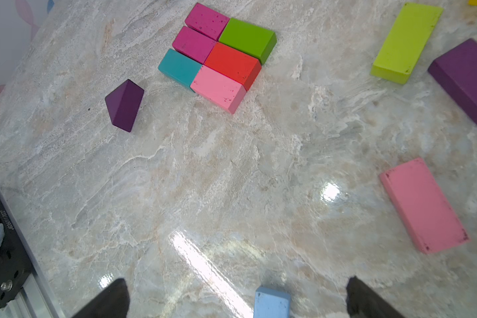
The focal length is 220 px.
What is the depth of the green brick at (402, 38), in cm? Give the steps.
Physical span ≈ 3.0 cm
Opposite edges: (389, 32), (422, 49)
Apparent span = √((422 - 389)² + (49 - 32)²) = 37 px
Depth = focal length · physical span / apparent span = 220 · 3.0 / 37 = 17.8 cm
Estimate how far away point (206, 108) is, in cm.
26.3
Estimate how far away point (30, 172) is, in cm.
35.4
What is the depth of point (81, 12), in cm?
39.6
